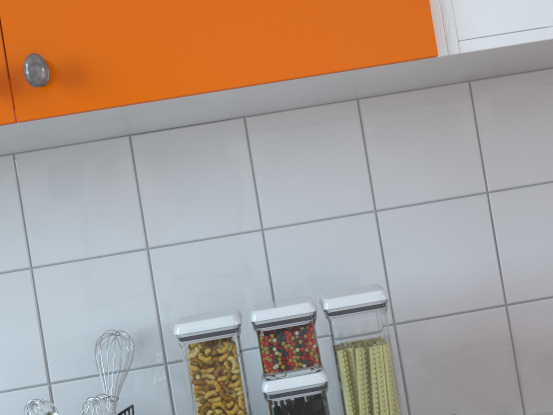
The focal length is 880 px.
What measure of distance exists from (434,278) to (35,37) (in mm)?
735

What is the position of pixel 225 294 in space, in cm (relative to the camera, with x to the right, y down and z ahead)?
(-8, 14, 143)

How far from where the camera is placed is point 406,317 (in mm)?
1438

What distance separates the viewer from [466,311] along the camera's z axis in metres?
1.44

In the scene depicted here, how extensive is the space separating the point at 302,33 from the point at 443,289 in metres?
0.56

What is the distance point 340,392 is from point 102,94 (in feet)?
1.71

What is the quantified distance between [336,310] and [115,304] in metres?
0.40

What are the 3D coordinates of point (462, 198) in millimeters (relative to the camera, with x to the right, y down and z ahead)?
(305, -15, 1441)

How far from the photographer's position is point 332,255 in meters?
1.44

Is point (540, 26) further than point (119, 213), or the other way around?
point (119, 213)

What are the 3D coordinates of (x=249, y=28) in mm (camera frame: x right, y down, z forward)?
(-33, -217, 1073)

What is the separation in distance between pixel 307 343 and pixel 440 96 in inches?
19.0

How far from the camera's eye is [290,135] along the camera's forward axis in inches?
56.4

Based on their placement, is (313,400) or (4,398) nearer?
(313,400)

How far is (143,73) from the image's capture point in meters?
1.07

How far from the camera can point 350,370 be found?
123 cm

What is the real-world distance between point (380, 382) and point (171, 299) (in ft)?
1.27

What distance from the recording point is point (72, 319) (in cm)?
143

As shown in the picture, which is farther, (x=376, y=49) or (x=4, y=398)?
(x=4, y=398)

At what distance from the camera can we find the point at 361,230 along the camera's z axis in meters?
1.44

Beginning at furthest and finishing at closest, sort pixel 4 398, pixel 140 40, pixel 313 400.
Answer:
pixel 4 398, pixel 313 400, pixel 140 40

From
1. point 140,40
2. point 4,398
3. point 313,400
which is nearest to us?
point 140,40

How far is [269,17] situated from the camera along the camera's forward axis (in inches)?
42.3
